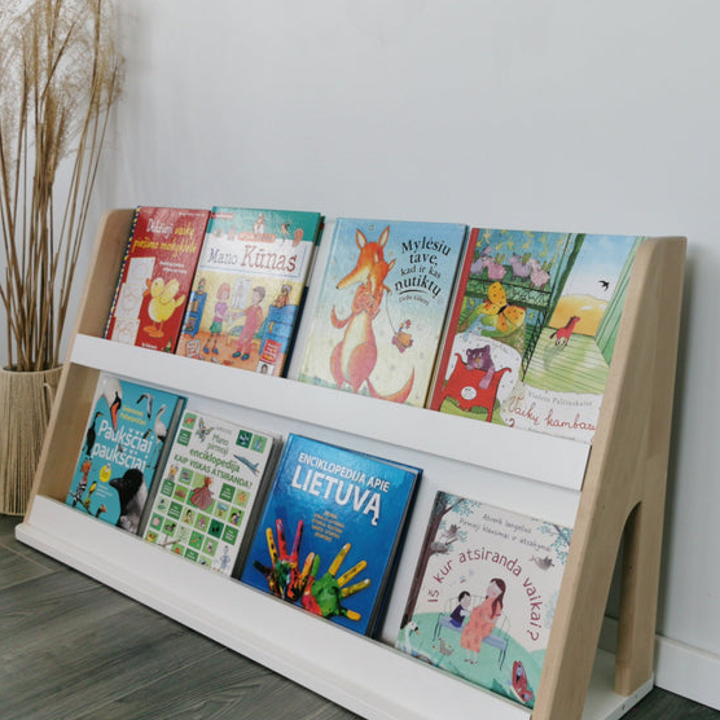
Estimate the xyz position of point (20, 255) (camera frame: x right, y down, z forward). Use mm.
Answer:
(-1020, -312, 2559)

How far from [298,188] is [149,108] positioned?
1.78 ft

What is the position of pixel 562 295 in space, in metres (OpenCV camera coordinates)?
(0.31, -0.10, 1.31)

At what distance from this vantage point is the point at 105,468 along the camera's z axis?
1.79m

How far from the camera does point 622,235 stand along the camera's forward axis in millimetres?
1374

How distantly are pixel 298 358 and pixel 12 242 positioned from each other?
855 mm

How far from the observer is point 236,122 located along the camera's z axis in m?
1.94

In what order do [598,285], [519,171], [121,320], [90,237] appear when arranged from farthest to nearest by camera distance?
[90,237] → [121,320] → [519,171] → [598,285]

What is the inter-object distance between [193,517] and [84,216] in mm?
1017

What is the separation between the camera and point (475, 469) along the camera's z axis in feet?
4.46

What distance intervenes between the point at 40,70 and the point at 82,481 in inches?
41.7

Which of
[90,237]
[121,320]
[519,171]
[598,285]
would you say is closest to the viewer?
[598,285]

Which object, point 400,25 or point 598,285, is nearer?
point 598,285

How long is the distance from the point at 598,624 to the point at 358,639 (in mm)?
367

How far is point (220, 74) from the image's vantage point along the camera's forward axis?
1.95 metres

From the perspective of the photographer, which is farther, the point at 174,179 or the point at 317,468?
the point at 174,179

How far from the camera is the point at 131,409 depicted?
179cm

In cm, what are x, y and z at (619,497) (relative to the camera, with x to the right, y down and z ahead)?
(37, 20, 122)

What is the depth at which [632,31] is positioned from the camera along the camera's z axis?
1.38 metres

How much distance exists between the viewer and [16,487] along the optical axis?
6.60 feet

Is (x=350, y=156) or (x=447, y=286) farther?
(x=350, y=156)

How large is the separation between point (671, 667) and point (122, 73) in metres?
1.83

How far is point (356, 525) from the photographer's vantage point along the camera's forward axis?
1.42 metres
